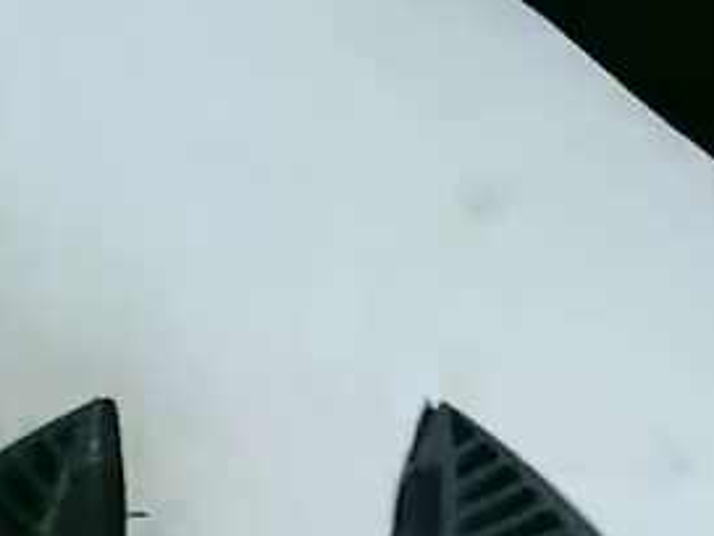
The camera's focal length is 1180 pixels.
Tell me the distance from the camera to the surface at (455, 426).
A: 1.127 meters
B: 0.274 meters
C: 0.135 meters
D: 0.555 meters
C: 0.135 meters
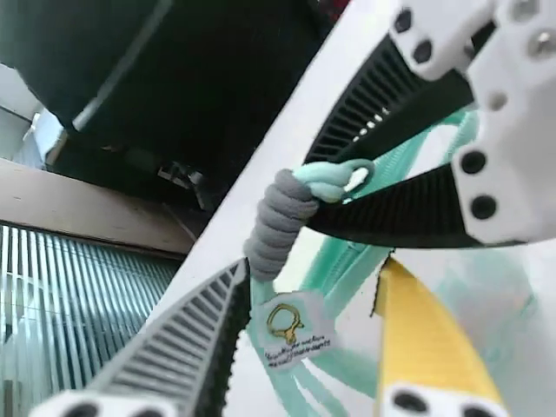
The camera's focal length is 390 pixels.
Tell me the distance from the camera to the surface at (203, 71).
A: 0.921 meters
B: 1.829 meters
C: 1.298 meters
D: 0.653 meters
D: 0.653 meters
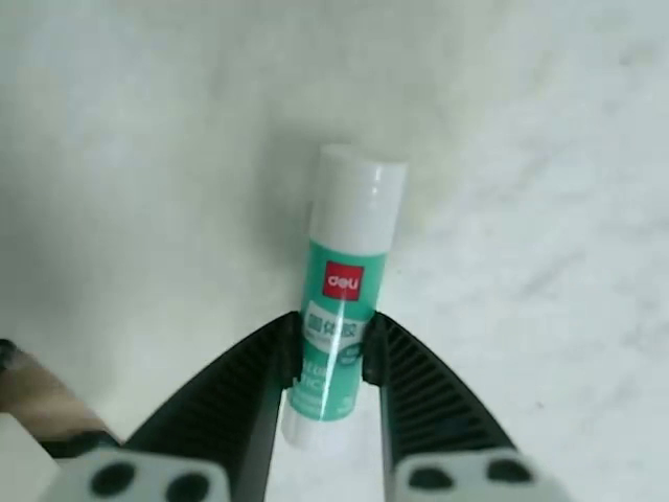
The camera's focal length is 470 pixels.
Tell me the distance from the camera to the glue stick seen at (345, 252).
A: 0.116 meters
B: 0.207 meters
A: 0.116 meters
